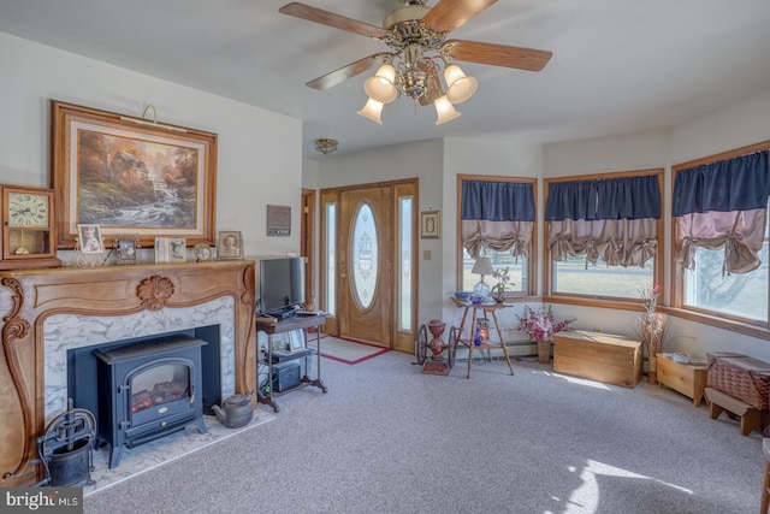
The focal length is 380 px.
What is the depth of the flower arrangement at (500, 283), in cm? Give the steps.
Opposite edges: (501, 268), (501, 296)
Physical size ≈ 32.3 cm
Apparent size = 296 − 268 = 28 px
Distance from the camera = focal length × physical size / apparent size = 380 × 32.3 / 28 = 438.4 cm
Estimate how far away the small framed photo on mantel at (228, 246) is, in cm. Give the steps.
Opposite edges: (230, 230), (230, 258)
Physical size ≈ 23.1 cm
Apparent size = 258 − 230 = 28 px
Distance from the camera = focal length × physical size / apparent size = 380 × 23.1 / 28 = 313.5 cm
